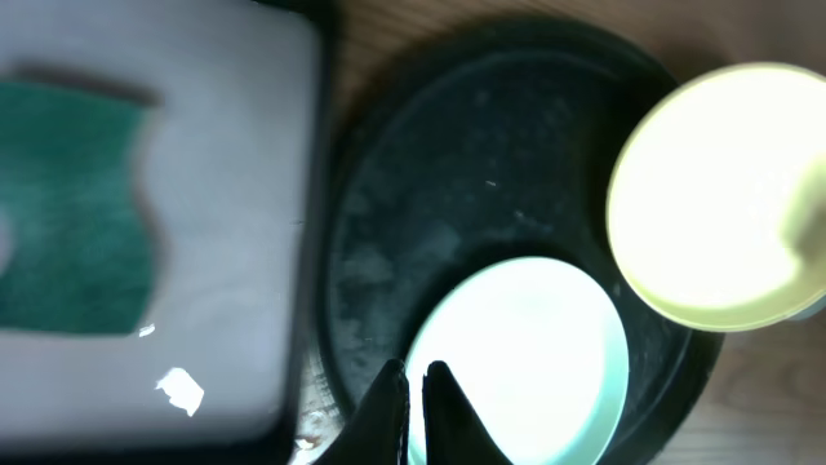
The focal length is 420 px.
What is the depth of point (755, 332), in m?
0.408
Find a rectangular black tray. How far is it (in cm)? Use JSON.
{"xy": [232, 258], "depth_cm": 24.0}
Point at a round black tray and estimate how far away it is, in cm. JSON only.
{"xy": [413, 194], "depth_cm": 27.5}
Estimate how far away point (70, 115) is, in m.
0.186
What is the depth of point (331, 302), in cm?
26.1
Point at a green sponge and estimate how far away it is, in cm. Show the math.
Pixel: (71, 206)
Opposite edges: (76, 89), (76, 333)
Size in pixels = 333 - 89 = 244 px
Real size: about 11.1 cm
Distance from the camera = focal length * real size / size in pixels = 420 * 11.1 / 244 = 19.1 cm
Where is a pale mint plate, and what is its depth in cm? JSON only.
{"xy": [542, 349], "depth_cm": 31.8}
